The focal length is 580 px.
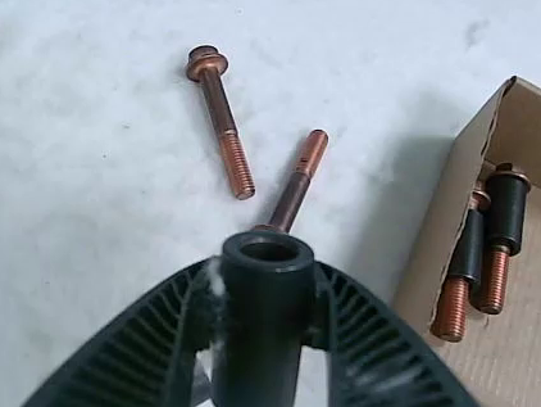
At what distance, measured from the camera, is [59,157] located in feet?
0.789

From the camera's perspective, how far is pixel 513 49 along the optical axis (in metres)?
0.347

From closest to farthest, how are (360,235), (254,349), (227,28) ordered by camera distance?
(254,349), (360,235), (227,28)

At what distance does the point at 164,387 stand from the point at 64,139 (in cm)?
17.9

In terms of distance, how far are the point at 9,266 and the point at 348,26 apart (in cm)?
21.3

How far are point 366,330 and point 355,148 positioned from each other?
186 mm

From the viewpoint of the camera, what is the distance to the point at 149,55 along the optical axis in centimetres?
27.6

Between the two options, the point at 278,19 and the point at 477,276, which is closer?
the point at 477,276

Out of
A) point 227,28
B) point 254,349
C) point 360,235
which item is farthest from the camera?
point 227,28

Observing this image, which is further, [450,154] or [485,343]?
[450,154]

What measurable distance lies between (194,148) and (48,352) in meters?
0.102

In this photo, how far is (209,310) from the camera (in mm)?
118

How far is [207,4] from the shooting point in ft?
0.991

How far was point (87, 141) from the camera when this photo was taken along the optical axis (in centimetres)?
24.7

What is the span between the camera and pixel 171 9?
0.965 ft

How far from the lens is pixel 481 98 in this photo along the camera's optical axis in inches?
12.57

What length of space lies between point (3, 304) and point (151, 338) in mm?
131

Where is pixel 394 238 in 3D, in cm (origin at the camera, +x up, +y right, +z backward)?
(-1.6, 5.6, -26.1)

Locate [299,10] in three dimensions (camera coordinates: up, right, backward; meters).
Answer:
(0.107, 0.016, -0.317)

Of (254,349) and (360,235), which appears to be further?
(360,235)

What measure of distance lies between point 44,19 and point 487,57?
24.4cm

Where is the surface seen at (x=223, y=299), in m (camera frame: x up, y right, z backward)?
(-0.020, -0.010, -0.119)

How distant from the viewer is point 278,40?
0.302 m
